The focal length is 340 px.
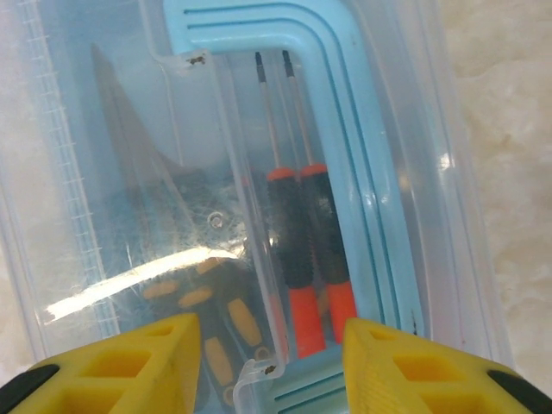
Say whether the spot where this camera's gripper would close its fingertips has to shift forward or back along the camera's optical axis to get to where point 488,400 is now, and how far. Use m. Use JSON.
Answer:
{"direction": "back", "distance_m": 0.037}

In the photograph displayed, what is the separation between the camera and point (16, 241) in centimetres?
22.3

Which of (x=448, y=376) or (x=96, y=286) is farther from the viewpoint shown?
(x=96, y=286)

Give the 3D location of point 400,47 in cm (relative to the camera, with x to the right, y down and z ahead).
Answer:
(8.3, -10.3, 21.4)

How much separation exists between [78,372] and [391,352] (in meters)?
0.063

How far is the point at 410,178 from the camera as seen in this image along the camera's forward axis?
0.716 feet

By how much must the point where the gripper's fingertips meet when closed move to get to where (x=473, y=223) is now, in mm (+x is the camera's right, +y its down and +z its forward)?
(131, -25, 123)

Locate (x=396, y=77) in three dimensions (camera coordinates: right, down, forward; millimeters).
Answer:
(80, -85, 215)

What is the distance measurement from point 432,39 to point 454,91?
0.036 metres

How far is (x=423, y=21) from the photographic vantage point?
213 millimetres

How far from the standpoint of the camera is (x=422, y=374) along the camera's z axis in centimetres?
7.3

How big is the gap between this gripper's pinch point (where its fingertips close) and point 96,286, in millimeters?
171

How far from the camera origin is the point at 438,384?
6.1cm

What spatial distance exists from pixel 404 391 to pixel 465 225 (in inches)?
7.46

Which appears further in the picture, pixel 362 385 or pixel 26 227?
pixel 26 227

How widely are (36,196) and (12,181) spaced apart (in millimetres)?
19

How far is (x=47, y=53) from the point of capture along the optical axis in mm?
216

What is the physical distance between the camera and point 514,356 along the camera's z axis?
0.220 meters

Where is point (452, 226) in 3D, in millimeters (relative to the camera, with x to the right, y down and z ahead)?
(118, 11, 218)

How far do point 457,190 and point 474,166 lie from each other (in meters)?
0.019

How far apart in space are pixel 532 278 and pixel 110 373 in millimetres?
251

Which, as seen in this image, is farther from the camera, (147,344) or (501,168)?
(501,168)

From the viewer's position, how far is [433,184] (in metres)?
0.217

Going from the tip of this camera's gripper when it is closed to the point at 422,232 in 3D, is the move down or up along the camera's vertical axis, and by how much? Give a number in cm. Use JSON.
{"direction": "up", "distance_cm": 2.0}

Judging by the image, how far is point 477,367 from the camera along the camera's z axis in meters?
0.065
